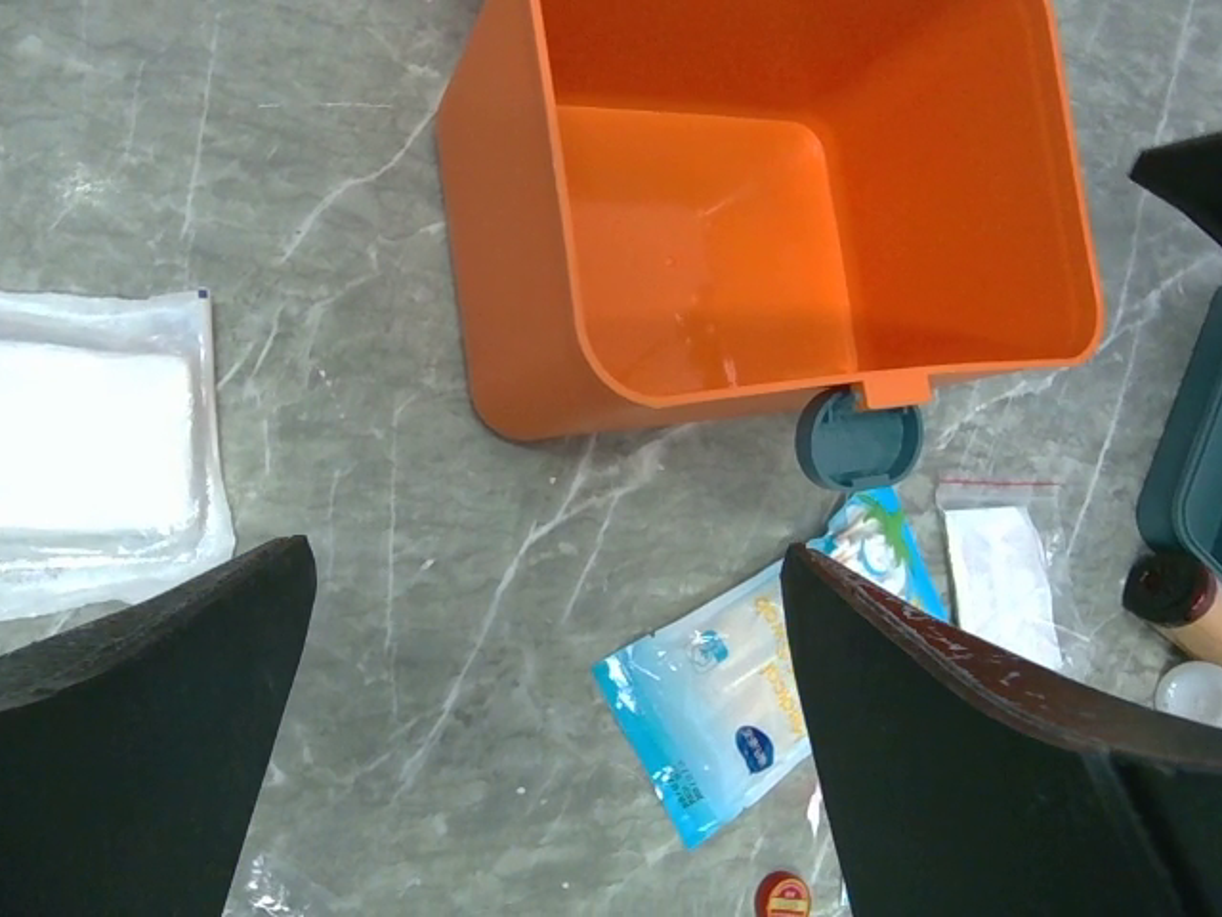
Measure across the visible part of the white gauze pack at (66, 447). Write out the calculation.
Actual size ≈ 10.6 cm
Edges: (59, 612), (74, 297)
Size in the image = √((74 - 59)² + (612 - 297)²) = 315 px
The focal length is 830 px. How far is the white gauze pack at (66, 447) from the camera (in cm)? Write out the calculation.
Depth = focal length × actual size / size in the image = 830 × 10.6 / 315 = 27.9 cm
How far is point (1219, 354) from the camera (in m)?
0.512
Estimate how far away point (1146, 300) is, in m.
0.518
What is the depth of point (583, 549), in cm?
35.0
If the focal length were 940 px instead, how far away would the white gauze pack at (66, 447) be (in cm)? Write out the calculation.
Depth = focal length × actual size / size in the image = 940 × 10.6 / 315 = 31.6 cm
